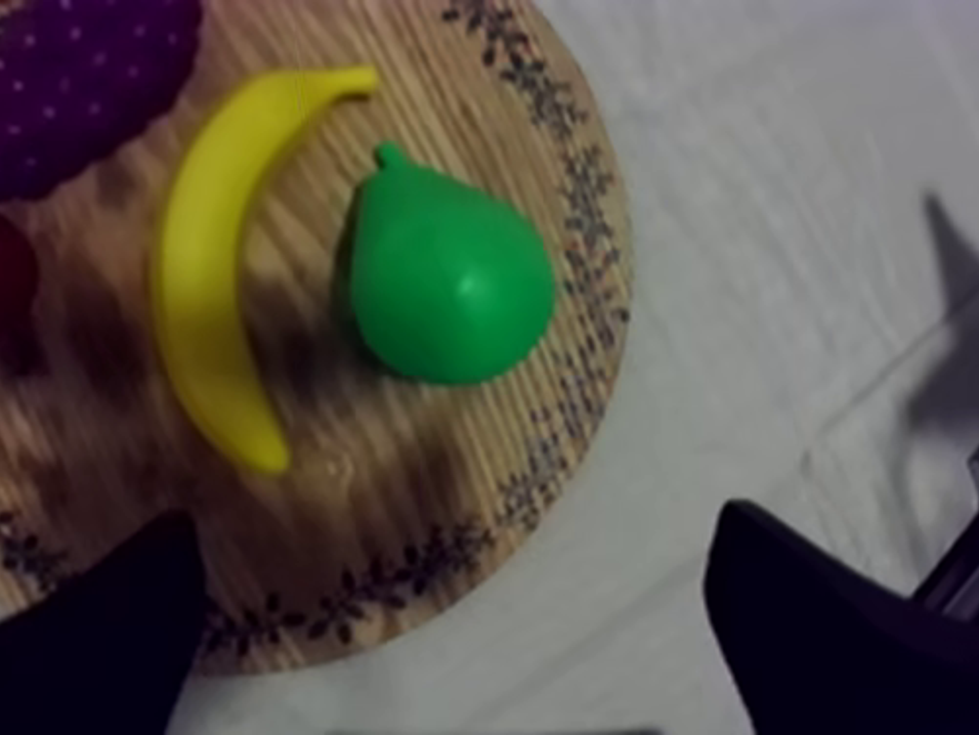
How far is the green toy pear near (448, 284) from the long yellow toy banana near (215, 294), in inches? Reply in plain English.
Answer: The 3D distance between the green toy pear near (448, 284) and the long yellow toy banana near (215, 294) comes to 3.1 in.
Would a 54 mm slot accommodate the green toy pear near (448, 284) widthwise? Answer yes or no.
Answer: no
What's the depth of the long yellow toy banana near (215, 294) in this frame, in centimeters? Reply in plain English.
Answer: The long yellow toy banana near (215, 294) lies at roughly 24.4 cm from the camera.
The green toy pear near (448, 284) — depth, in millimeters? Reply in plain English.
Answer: The z-distance from the camera to the green toy pear near (448, 284) is 238 mm.
